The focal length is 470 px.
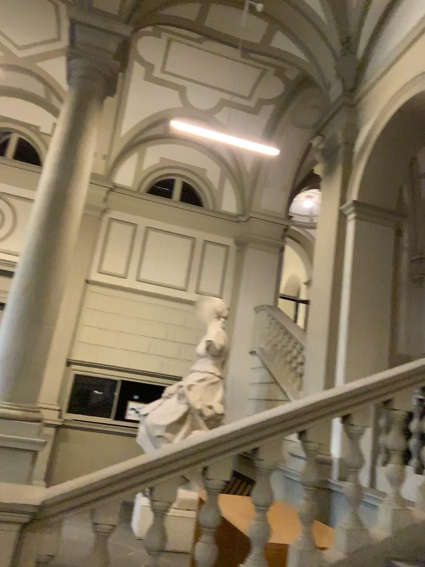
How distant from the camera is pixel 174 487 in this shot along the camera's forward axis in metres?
2.44

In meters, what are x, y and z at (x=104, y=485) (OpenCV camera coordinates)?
(-0.53, 0.99, 2.30)

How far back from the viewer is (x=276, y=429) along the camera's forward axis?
2684mm

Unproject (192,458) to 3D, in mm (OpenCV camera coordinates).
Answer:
(-108, 915, 2453)

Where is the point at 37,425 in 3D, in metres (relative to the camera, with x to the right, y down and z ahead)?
(-1.66, 1.36, 4.48)

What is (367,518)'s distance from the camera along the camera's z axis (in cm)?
268

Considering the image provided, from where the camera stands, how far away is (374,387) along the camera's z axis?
2.80 metres

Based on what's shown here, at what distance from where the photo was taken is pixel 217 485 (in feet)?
8.30

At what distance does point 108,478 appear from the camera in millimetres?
2309

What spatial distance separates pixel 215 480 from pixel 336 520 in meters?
0.78

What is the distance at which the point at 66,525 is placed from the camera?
2.26 meters

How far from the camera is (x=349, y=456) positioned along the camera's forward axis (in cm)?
276

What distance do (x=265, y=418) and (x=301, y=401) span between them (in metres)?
0.24

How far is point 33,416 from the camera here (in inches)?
177
